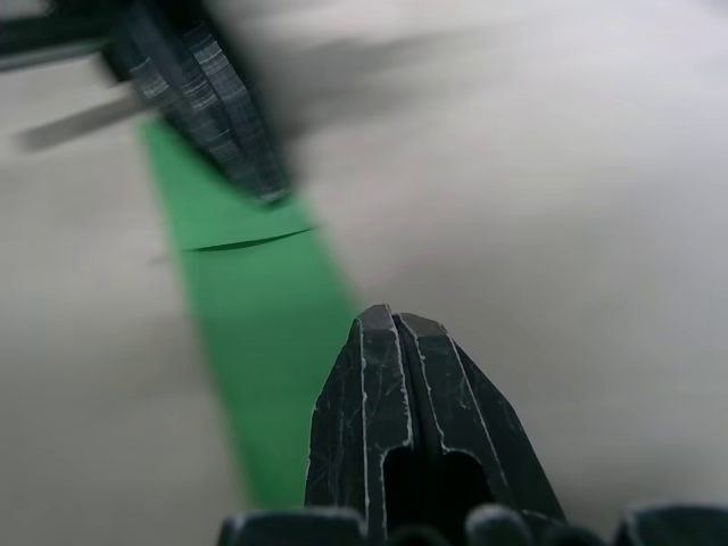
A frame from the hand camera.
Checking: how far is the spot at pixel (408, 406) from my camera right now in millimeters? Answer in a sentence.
In this image, the depth of the spot at pixel (408, 406) is roughly 64 mm.
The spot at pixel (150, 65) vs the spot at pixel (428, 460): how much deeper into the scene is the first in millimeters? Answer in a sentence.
Measured from the camera, the spot at pixel (150, 65) sits behind the spot at pixel (428, 460) by 66 mm.
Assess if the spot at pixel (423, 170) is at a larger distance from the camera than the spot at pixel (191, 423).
Yes.
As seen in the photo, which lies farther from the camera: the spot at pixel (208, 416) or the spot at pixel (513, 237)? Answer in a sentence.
Ranking the spot at pixel (208, 416) and the spot at pixel (513, 237) by depth, the farther comes out as the spot at pixel (513, 237).
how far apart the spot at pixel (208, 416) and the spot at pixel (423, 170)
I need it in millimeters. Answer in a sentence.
A straight line from the spot at pixel (208, 416) to the spot at pixel (423, 170) would be 85 mm long.
